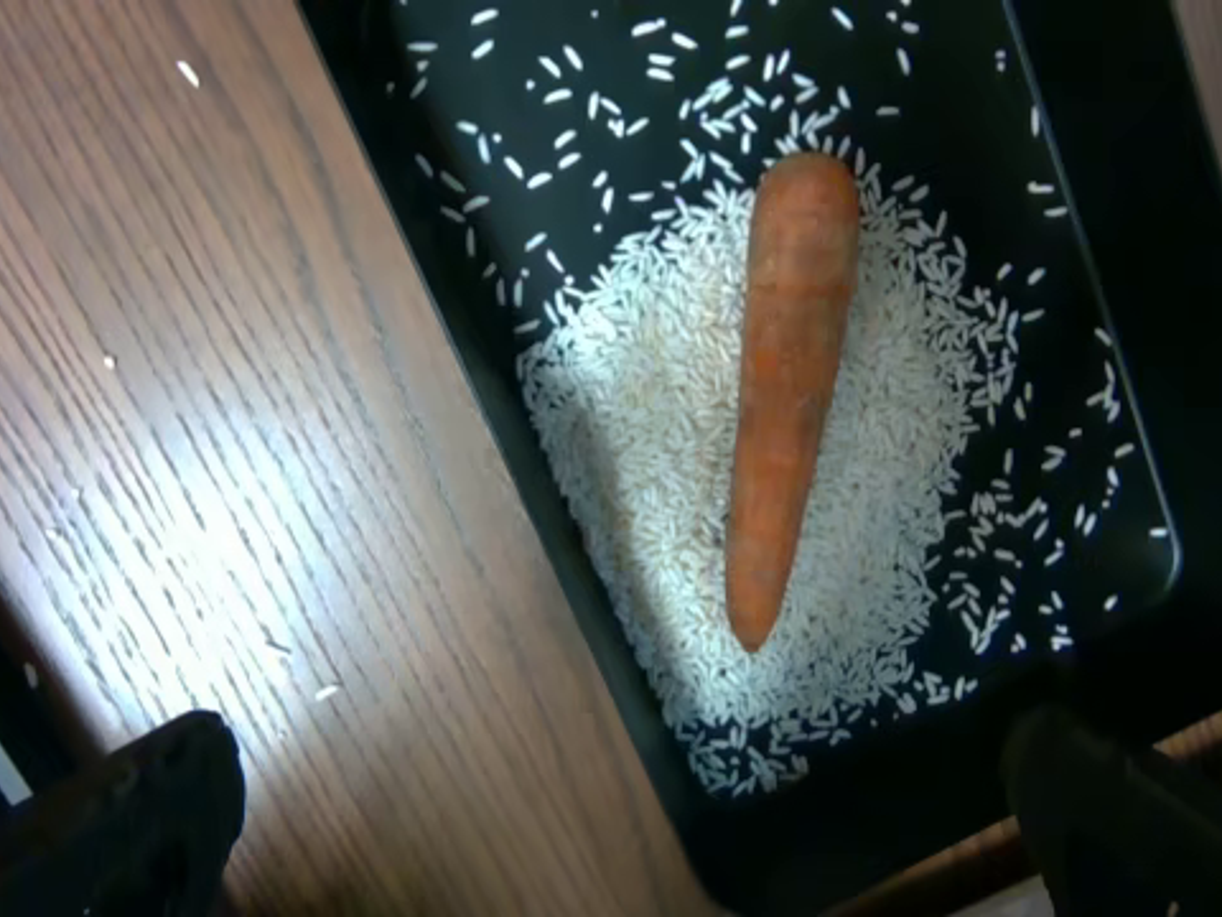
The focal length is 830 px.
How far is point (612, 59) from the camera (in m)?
0.214
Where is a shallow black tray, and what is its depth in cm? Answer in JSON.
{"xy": [793, 849], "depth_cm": 22.9}
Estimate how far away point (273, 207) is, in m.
0.210
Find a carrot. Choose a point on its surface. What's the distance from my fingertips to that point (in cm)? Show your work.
Where the fingertips would meet: pixel (612, 752), depth ≈ 9.5 cm
Carrot: pixel (803, 225), depth ≈ 20.1 cm
Forward = object depth − fingertip depth = 20.1 − 9.5 = 10.6 cm
Right of the fingertips ≈ 4.5 cm
Down from the fingertips ≈ -9.1 cm
Straight-line distance = √(forward² + right² + down²) = √(10.6² + 4.5² + (-9.1)²) = 14.7 cm
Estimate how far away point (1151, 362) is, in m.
0.237
